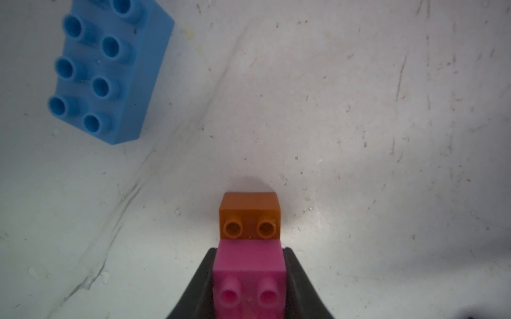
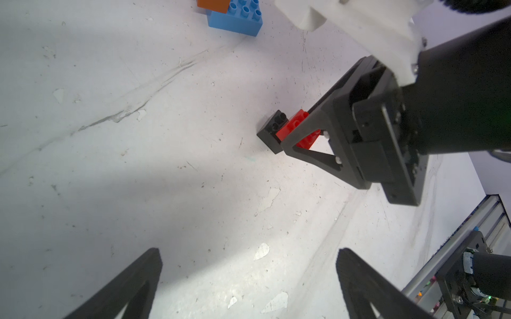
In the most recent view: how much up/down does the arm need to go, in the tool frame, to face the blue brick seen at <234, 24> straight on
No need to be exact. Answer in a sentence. Moving 5 in up aligns it.
